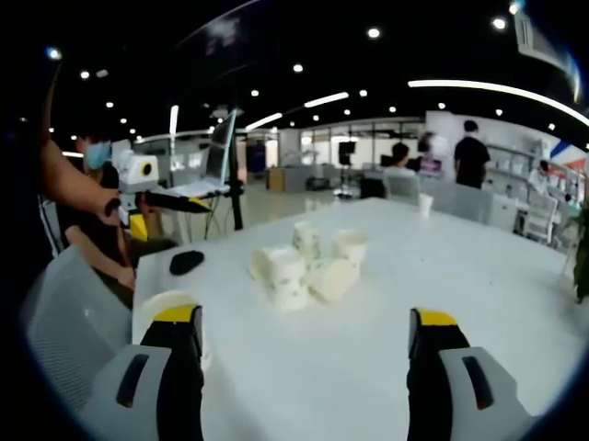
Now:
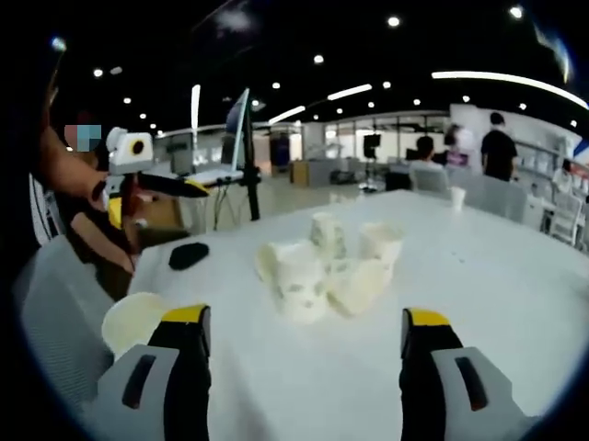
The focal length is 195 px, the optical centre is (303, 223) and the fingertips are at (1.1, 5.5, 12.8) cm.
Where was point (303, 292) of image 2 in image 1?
[290, 284]
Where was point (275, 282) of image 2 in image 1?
[268, 279]
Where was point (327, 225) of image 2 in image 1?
[305, 233]
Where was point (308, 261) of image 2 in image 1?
[294, 260]
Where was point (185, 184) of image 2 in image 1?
[189, 202]
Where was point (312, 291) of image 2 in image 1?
[297, 284]
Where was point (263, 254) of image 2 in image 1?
[256, 258]
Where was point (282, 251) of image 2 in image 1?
[273, 253]
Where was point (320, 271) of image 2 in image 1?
[303, 268]
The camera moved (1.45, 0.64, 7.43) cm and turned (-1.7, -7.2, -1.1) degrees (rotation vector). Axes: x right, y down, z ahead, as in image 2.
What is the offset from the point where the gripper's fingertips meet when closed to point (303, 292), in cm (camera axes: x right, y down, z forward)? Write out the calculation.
Match in image 1: (290, 284)
Lens distortion: small
Without the rotation = (290, 284) rotated by (1.7, 7.2, 1.1) degrees = (313, 278)
Disparity in y = 278 - 292 = -14 px
Pixels from centre = 278 - 223 = 55 px
Depth = (focal length × move down - pixels from centre × move ahead) / disparity = (195 × 0.64 - 55 × 7.43) / (-14) = (124.8 - 408.65) / (-14) = -283.85 / (-14) = 20.3 cm
Right of the camera ≈ 0.0 cm
Down from the camera ≈ 7.5 cm
Offset = (right, down, depth) - fingertips = (0.0, 7.5, 20.3) - (1.1, 5.5, 12.8) = (-1.1, 2.0, 7.5) cm
If I closed now, would that point be between the fingertips? no
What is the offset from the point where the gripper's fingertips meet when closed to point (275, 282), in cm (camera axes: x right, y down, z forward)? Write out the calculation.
Match in image 1: (268, 279)
Lens distortion: too large to triangulate
Depth ≈ 27.5 cm
Right of the camera ≈ -4.1 cm
Down from the camera ≈ 8.7 cm
Offset = (right, down, depth) - fingertips = (-4.1, 8.7, 27.5) - (1.1, 5.5, 12.8) = (-5.2, 3.2, 14.7) cm
If I closed now, would that point be between the fingertips? no
